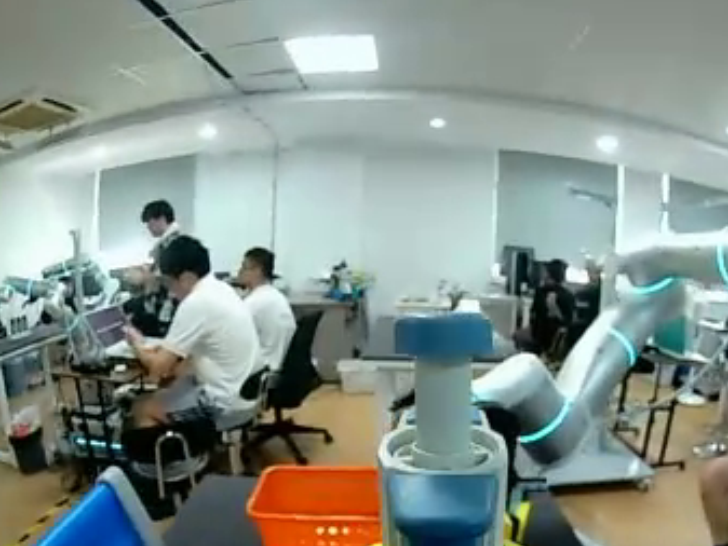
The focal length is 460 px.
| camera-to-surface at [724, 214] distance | 4.88 m |
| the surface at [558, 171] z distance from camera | 5.36 m |
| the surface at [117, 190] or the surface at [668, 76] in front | the surface at [668, 76] |
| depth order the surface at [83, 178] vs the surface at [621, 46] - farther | the surface at [83, 178] |
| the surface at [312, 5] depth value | 2.34 m |
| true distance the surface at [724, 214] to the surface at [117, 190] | 8.24 m |
